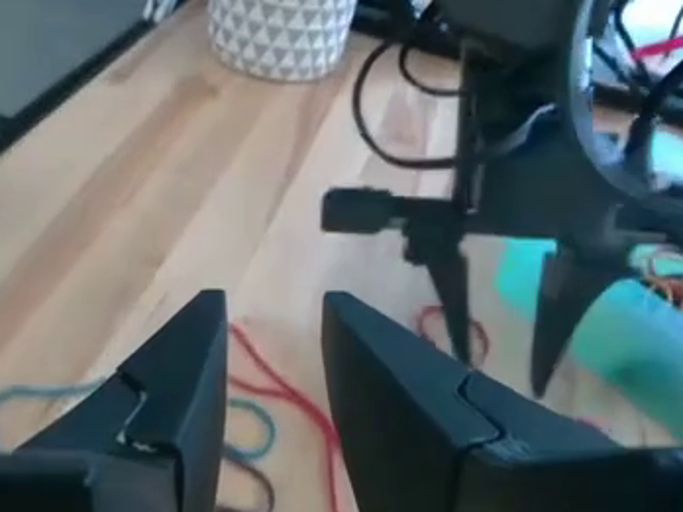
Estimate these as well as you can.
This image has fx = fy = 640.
Prompt: Which object, the point at (560, 389) or the point at (320, 416), has more distance to the camera?
Response: the point at (560, 389)

Prompt: Checking: how far is the point at (560, 389) from the point at (348, 226) in cm?
Response: 16.1 centimetres

Prompt: what depth is the point at (85, 44) at
Use cm.
Response: 211.4 centimetres

